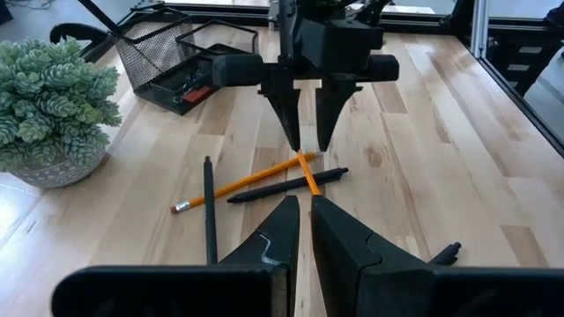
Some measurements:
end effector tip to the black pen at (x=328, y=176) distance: 22.3 cm
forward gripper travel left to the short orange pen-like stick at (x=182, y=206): 16.7 cm
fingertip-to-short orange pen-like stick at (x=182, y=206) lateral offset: 11.7 cm left
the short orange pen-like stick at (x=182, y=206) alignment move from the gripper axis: 11.7 cm left, 9.1 cm down
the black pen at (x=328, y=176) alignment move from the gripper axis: 4.0 cm right, 7.4 cm down
